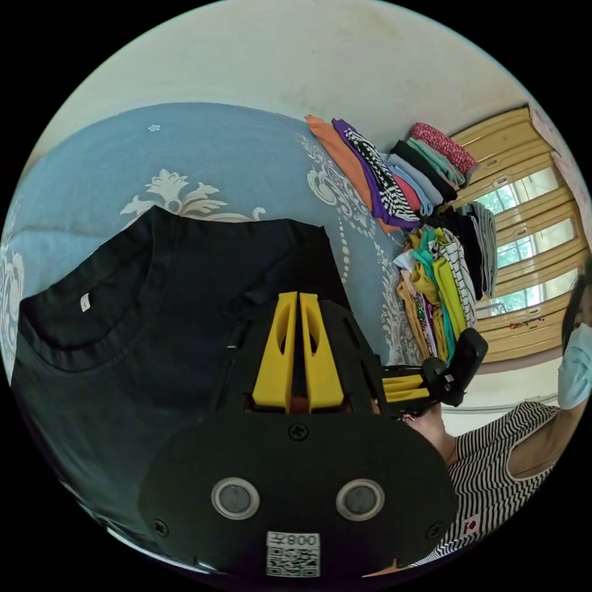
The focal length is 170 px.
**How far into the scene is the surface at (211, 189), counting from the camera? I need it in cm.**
22.7cm

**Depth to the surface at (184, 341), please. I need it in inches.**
6.9in

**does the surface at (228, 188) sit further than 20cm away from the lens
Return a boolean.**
True

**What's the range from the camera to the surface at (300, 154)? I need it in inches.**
14.9in

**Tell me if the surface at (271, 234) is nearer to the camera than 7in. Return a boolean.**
False

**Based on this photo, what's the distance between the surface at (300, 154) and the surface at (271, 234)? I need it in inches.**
12.9in

